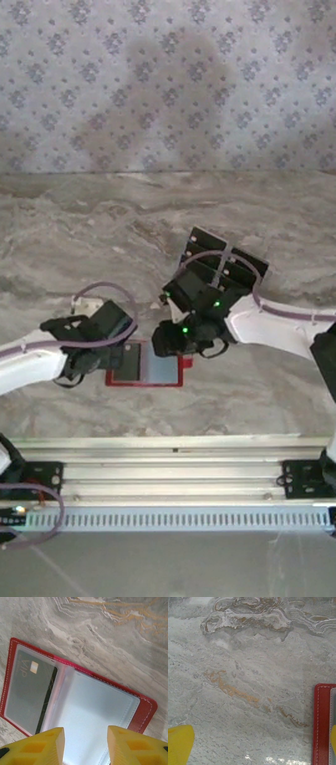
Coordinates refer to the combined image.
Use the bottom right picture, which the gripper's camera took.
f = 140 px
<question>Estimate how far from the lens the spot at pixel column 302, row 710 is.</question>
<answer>13.2 cm</answer>
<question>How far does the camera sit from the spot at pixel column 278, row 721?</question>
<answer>13.7 cm</answer>
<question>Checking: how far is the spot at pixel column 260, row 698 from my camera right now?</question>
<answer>14.4 cm</answer>
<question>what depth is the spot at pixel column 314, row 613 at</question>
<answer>13.6 cm</answer>
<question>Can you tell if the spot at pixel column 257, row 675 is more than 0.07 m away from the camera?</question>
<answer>yes</answer>
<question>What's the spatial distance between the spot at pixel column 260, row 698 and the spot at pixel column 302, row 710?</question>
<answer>4.3 cm</answer>
